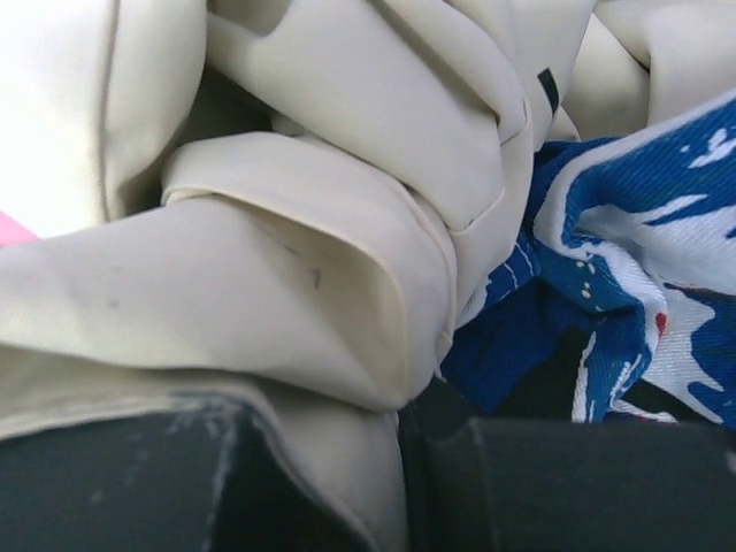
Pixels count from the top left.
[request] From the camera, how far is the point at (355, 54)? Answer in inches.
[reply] 3.5 in
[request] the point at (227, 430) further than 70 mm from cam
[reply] No
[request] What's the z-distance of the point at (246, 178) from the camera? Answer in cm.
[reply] 8.0 cm
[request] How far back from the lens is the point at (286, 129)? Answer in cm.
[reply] 9.3 cm
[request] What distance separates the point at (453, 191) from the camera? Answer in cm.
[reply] 10.3 cm
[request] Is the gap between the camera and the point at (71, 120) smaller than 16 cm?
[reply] Yes
